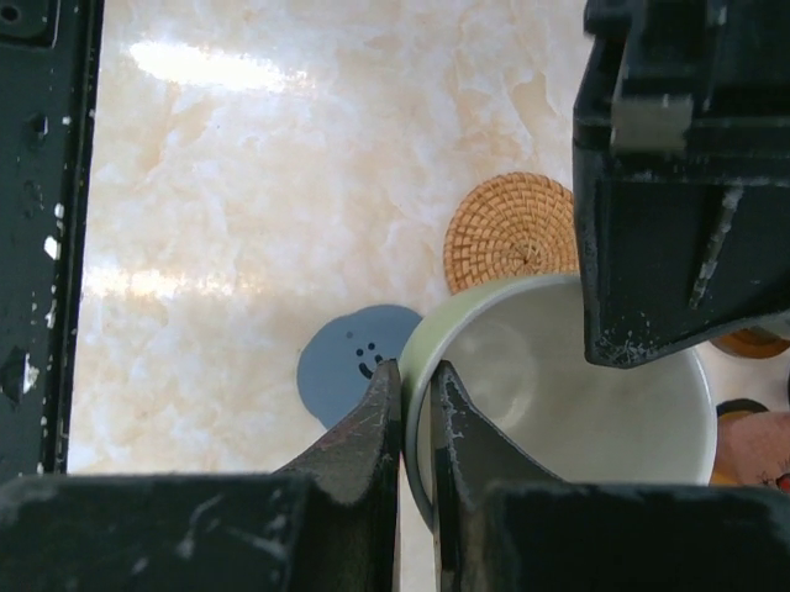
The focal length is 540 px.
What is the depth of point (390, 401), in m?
0.111
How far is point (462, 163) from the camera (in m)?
0.325
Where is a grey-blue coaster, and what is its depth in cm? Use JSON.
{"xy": [361, 339], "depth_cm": 30.2}
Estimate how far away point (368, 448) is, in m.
0.086
